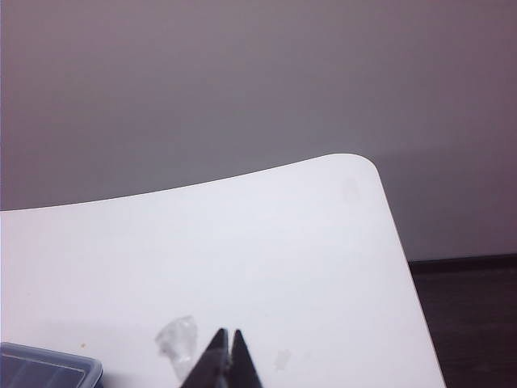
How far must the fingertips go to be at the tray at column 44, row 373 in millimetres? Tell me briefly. Roughly 265 millimeters.
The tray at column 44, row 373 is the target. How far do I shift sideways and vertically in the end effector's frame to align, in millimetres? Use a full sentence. It's 161 millimeters to the left and 184 millimeters down in the gripper's frame.
